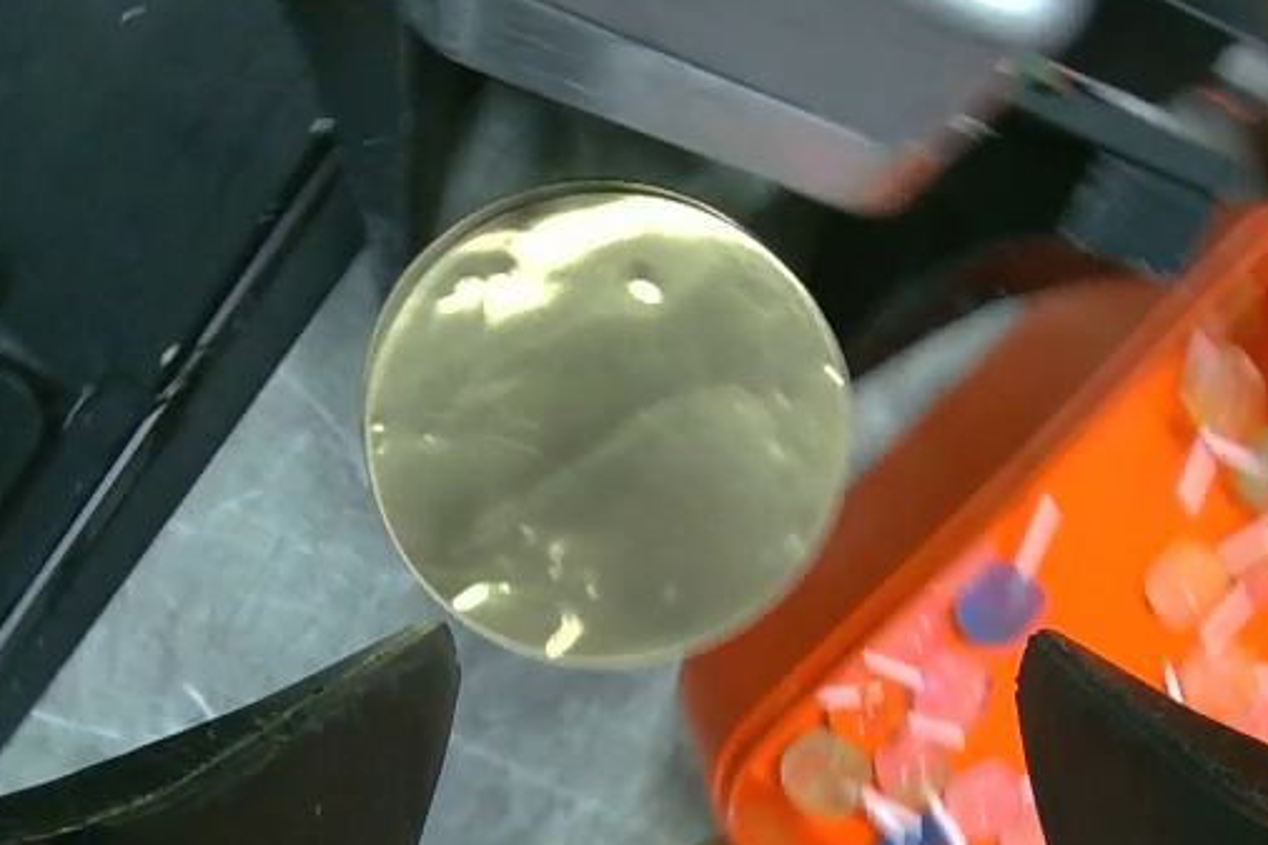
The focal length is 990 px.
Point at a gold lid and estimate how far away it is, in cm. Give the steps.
Pixel: (607, 384)
Endpoints: (367, 425), (850, 425)
Apparent span = 850 - 367 = 483 px
Actual span ≈ 8.1 cm
Depth = focal length · actual span / apparent span = 990 · 8.1 / 483 = 16.6 cm
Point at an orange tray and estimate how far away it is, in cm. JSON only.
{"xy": [1071, 419], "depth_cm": 19.7}
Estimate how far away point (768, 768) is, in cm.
25.6
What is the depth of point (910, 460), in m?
0.235
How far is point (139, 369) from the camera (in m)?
0.205
